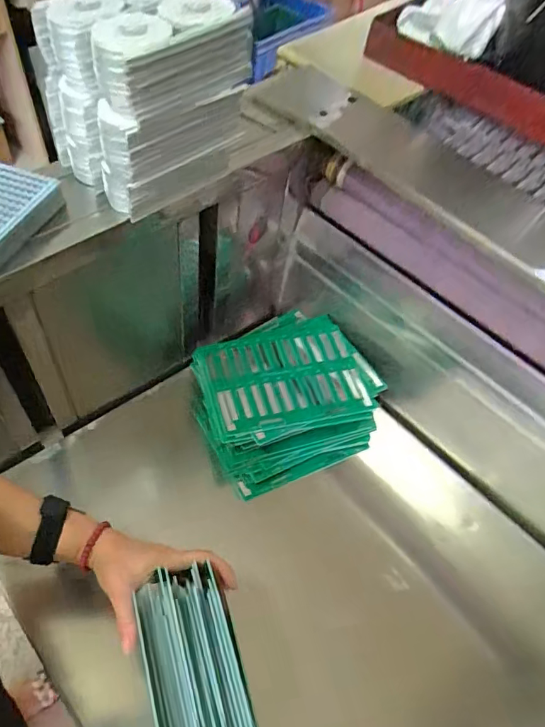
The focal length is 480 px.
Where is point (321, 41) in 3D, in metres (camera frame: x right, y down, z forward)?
(0.050, -0.415, 0.775)

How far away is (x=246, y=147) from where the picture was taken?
627 millimetres

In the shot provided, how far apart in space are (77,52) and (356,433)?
53.1 cm

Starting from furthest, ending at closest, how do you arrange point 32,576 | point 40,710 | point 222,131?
point 40,710, point 32,576, point 222,131

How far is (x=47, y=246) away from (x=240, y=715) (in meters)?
0.474

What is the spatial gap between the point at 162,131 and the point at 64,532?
37.9cm

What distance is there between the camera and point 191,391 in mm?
811

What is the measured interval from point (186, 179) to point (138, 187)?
60 mm

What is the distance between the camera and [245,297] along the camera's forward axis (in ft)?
2.691

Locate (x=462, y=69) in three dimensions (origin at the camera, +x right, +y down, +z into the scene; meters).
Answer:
(0.230, -0.360, 0.770)

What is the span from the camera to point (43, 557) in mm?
398

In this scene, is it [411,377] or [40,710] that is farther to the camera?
[40,710]

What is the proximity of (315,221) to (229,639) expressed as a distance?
0.570 m

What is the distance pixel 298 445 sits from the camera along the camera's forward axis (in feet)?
2.197

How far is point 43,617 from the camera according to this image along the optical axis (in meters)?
0.648

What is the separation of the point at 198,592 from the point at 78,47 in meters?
0.484

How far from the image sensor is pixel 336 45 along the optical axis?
772 millimetres

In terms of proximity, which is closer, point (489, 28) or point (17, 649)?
point (489, 28)

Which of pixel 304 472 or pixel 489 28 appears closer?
pixel 304 472

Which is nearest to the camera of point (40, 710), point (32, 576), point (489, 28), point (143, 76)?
point (143, 76)

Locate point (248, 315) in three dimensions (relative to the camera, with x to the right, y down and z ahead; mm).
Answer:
(-50, -70, 862)

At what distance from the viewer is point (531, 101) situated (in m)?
0.794

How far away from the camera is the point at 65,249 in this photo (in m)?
0.491
